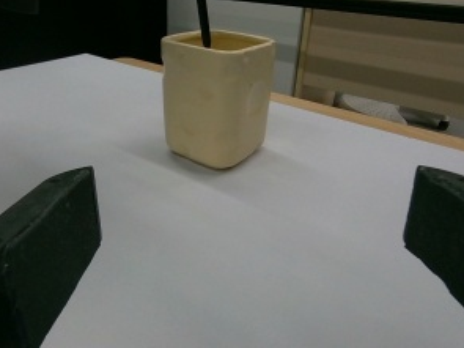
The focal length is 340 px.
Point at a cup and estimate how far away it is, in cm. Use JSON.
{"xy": [217, 76], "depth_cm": 26.6}
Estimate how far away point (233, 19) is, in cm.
158.7
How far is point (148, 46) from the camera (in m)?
1.677
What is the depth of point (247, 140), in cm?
31.4
